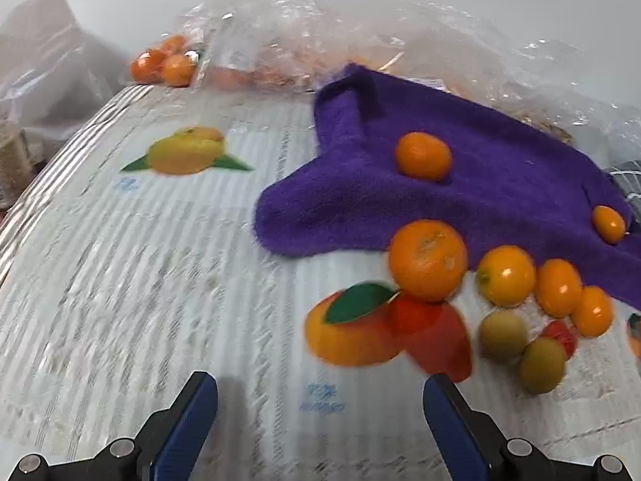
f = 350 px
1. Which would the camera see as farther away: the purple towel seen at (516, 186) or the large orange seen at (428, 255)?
the purple towel
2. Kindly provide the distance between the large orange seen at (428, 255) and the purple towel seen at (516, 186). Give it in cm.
19.0 cm
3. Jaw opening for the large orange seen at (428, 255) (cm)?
3.8 cm
